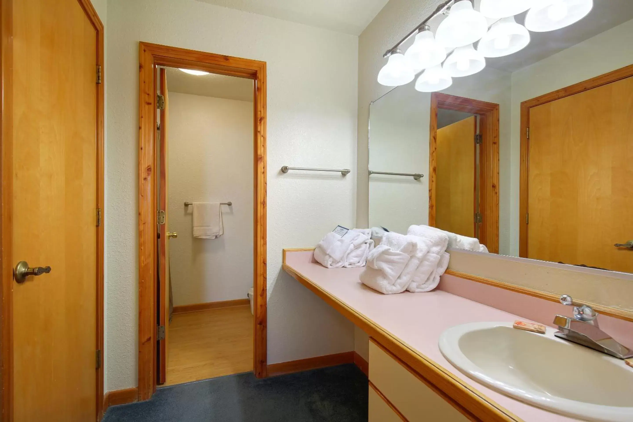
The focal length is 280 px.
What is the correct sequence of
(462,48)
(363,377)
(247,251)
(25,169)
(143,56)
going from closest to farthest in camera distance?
(25,169) → (462,48) → (143,56) → (363,377) → (247,251)

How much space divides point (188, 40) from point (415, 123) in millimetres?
1446

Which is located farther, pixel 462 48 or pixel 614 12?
pixel 462 48

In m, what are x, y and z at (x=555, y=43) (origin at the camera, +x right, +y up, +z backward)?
(0.77, 0.54, -0.91)

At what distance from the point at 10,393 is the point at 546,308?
5.23 ft

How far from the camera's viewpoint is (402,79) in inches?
61.0

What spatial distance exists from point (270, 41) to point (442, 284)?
71.3 inches

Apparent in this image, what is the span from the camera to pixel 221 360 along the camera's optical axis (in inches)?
82.6

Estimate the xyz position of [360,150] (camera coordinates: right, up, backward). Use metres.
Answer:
(0.32, 0.45, -2.08)

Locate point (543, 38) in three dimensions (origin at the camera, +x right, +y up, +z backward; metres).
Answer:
(0.75, 0.57, -0.93)

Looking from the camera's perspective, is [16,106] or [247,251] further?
[247,251]

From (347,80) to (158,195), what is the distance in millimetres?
1530

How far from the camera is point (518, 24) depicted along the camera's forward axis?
38.8 inches

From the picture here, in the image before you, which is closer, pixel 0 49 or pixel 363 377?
pixel 0 49

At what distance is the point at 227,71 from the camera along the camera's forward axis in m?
1.83

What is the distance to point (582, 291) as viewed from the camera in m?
0.81

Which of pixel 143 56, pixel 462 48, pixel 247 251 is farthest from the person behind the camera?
pixel 247 251

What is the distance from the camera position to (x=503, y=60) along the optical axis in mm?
1067

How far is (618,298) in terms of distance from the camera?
74cm

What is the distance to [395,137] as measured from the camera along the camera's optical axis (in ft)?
5.75

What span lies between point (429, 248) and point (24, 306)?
1.46 metres

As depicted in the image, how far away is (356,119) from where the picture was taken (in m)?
2.12

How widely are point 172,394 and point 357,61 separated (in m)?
2.55
